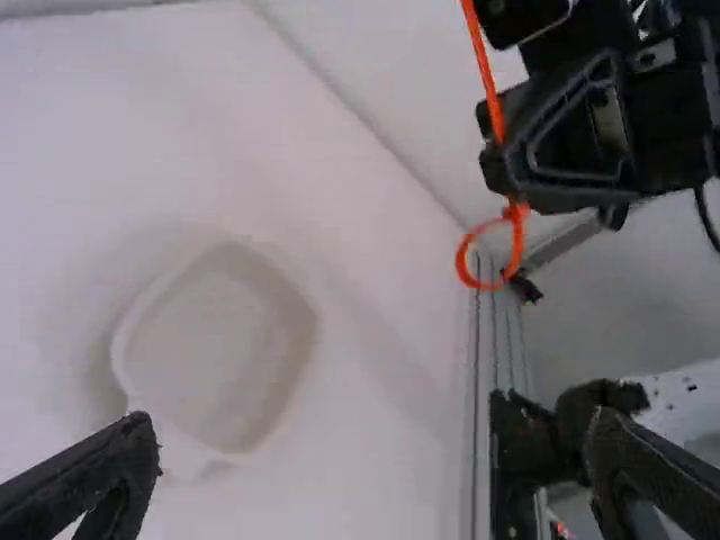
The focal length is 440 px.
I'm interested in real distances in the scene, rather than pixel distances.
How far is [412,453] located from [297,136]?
0.486 m

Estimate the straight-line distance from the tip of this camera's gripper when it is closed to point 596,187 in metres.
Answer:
0.145

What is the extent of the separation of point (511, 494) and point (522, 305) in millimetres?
461

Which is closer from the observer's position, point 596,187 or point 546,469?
point 596,187

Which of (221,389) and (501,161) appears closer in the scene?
(501,161)

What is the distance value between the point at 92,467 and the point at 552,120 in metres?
0.176

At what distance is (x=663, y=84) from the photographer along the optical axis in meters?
0.185

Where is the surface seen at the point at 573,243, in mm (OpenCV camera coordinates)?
(421, -64, 905)

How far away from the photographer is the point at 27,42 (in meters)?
0.419

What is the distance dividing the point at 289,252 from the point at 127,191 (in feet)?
0.602

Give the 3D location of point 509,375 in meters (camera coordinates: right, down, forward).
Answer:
(0.220, 0.159, 0.693)

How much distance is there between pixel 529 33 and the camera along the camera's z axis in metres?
0.205

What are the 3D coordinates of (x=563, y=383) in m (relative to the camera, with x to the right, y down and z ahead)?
(0.502, 0.282, 1.134)

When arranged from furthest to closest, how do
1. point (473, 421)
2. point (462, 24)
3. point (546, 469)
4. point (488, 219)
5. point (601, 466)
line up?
point (488, 219) → point (462, 24) → point (473, 421) → point (546, 469) → point (601, 466)

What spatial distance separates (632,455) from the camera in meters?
0.078

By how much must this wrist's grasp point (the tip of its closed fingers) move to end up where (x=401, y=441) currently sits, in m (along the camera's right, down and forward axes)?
(0.034, 0.152, 0.393)

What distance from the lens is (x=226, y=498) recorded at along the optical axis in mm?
323

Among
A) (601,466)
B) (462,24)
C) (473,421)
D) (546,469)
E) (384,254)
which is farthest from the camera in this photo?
(462,24)

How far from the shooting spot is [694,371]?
0.425 meters

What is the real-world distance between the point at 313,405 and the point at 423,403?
0.179 metres

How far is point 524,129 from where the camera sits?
16.2 centimetres

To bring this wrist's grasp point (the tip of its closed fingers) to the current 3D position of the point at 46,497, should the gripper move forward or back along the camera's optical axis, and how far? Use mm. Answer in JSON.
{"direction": "back", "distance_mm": 31}

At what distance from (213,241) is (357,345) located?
214 mm

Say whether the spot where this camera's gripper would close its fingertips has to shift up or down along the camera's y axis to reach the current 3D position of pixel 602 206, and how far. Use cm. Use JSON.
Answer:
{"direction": "up", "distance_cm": 6.3}

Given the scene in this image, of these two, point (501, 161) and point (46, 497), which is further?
point (501, 161)

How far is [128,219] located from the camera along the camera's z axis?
1.283ft

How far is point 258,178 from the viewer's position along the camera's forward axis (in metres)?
0.559
